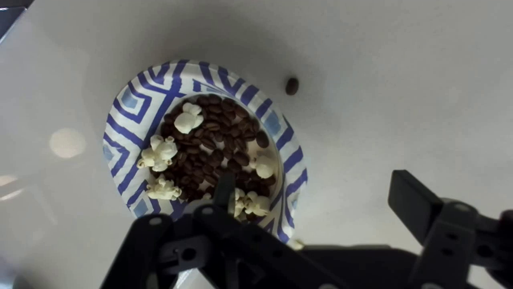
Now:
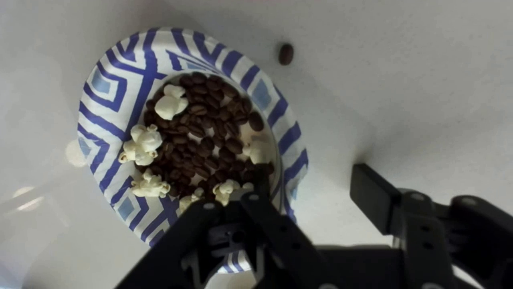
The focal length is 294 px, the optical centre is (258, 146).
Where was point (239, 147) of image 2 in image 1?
[245, 160]
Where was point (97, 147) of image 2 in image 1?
[119, 154]
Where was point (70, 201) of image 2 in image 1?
[79, 198]
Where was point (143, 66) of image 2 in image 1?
[168, 88]
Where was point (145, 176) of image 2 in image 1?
[160, 181]
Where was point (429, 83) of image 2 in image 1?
[408, 119]
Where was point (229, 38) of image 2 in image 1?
[245, 69]
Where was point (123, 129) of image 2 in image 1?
[142, 138]
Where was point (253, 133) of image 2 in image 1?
[259, 148]
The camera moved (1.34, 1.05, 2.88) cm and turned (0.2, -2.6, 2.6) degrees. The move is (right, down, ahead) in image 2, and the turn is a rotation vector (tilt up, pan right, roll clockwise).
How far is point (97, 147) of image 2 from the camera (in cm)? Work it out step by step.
Same point in image 1: (119, 154)
Lens distortion: small
Without the rotation = (119, 154) rotated by (-0.2, 2.6, -2.6) degrees = (135, 161)
Parallax in x = 135 - 97 = 38 px
Pixels from centre = 135 - 258 = -123 px
Depth = (focal length * move right - pixels from centre * move ahead) / parallax = (294 * 1.34 - (-123) * 2.88) / 38 = (393.96 - (-354.24)) / 38 = 748.2 / 38 = 19.7 cm
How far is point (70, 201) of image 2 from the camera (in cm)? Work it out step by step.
Same point in image 1: (79, 198)
Lens distortion: small
Without the rotation = (79, 198) rotated by (-0.2, 2.6, -2.6) degrees = (99, 205)
Parallax in x = 99 - 70 = 29 px
Pixels from centre = 99 - 258 = -159 px
Depth = (focal length * move right - pixels from centre * move ahead) / parallax = (294 * 1.34 - (-159) * 2.88) / 29 = (393.96 - (-457.92)) / 29 = 851.88 / 29 = 29.4 cm
